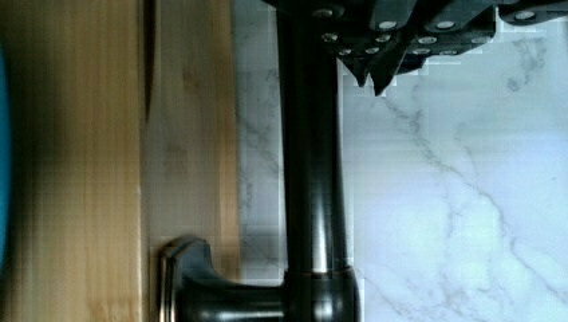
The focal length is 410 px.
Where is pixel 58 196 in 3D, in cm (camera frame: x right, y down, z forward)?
(-5.5, 0.9, 9.8)

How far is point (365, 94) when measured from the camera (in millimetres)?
224

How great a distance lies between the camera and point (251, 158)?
22.2 cm

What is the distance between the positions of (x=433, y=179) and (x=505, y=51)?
79 millimetres

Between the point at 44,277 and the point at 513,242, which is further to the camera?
the point at 513,242

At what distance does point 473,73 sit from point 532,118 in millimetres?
39

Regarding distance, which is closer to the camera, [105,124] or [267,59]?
[105,124]

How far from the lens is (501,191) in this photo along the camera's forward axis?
0.221m

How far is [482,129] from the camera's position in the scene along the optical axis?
222mm

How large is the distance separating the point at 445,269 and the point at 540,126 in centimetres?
9.1

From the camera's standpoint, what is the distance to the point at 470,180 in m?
0.222

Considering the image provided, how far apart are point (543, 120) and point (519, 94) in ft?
0.060

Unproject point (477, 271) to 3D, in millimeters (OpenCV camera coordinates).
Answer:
(99, 61, 219)

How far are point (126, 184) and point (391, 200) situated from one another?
15.7 centimetres

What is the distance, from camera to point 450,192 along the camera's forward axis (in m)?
0.222

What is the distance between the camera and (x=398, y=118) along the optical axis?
8.79 inches

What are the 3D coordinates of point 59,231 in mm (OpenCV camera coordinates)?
(-54, 17, 97)

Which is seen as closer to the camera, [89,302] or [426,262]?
[89,302]

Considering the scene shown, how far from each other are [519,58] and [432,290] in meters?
0.133

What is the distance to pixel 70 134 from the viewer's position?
0.322 feet

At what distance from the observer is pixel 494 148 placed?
8.73 inches
